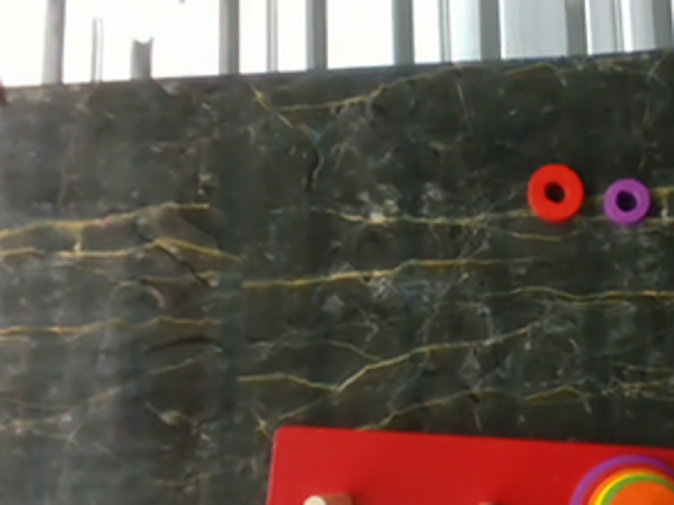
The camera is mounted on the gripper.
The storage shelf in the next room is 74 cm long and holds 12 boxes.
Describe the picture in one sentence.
A red ring and a purple ring lie on a dark marble-patterned surface, near a red board with a wooden peg and a stack of colourful rings.
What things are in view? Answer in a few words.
Red ring, purple ring, red board, wooden peg, stacked rings, dark marbled surface
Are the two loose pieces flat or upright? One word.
Flat
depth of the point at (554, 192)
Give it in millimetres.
The point at (554, 192) sits about 444 mm away.
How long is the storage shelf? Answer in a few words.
74 cm
